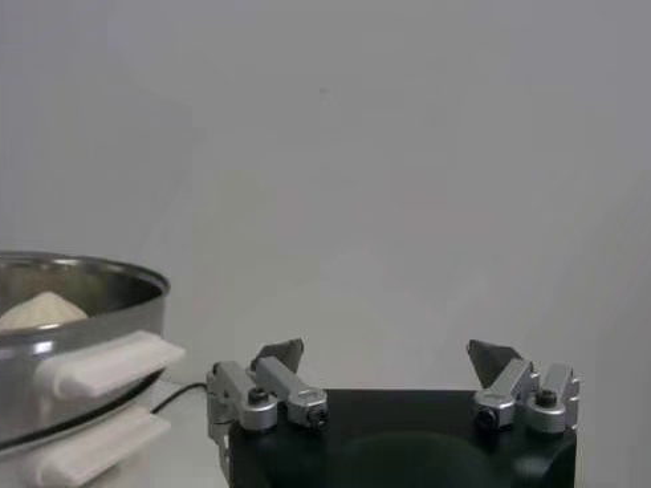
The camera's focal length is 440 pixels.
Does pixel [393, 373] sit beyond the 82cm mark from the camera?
no
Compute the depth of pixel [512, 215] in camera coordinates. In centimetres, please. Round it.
about 50cm
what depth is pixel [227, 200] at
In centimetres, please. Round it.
about 66cm
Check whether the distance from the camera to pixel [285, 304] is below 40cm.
no
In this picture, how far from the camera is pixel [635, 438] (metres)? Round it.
about 0.47m
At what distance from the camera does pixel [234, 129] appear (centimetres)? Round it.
about 65cm
